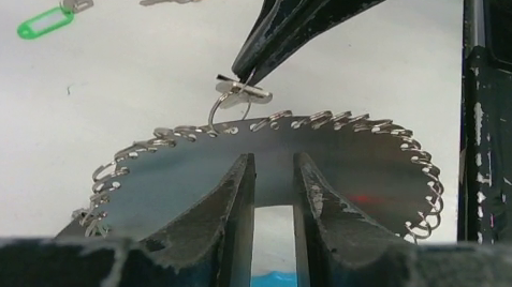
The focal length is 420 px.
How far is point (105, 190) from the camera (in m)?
0.202
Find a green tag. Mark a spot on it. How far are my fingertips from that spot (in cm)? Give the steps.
Where the fingertips would meet: pixel (272, 161), depth ~ 14.9 cm
Green tag: pixel (56, 17), depth ~ 37.1 cm
Ahead = object depth - fingertip depth = 37.1 - 14.9 = 22.2 cm
Right of the fingertips ~ -19.7 cm
Down from the fingertips ~ -9.9 cm
Straight-line distance = sqrt(ahead**2 + right**2 + down**2) = sqrt(22.2**2 + (-19.7)**2 + (-9.9)**2) = 31.3 cm
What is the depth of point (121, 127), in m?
0.307
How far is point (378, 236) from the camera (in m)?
0.077
